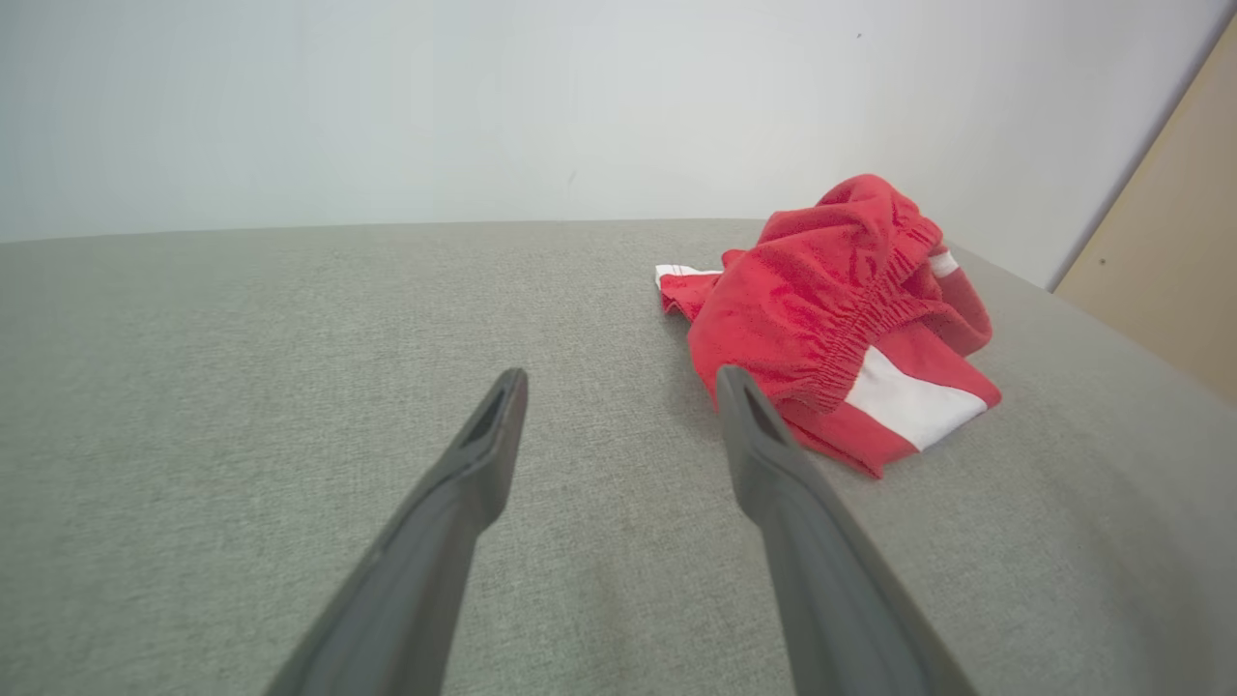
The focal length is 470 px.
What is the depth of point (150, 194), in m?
0.463
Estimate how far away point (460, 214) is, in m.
0.589
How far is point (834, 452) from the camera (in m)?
0.237
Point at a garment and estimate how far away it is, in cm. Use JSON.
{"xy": [842, 319], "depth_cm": 20.6}
